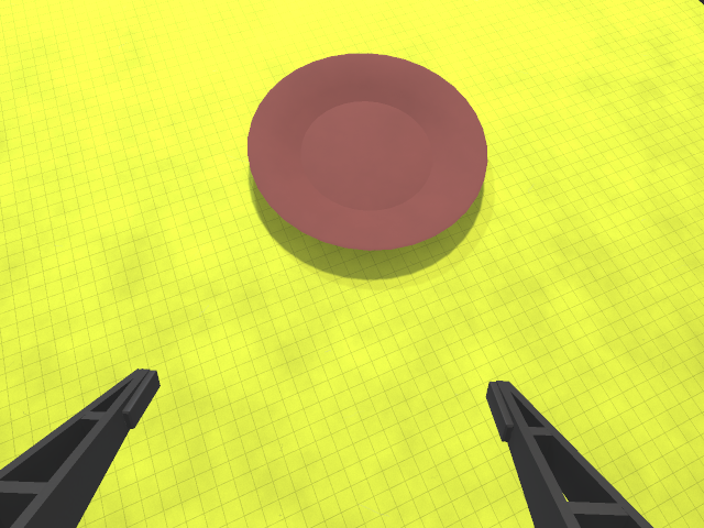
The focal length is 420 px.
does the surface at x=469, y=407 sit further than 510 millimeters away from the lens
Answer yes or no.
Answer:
No.
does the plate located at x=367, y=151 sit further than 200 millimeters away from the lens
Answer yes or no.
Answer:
Yes.
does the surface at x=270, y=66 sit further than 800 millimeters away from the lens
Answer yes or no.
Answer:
No.
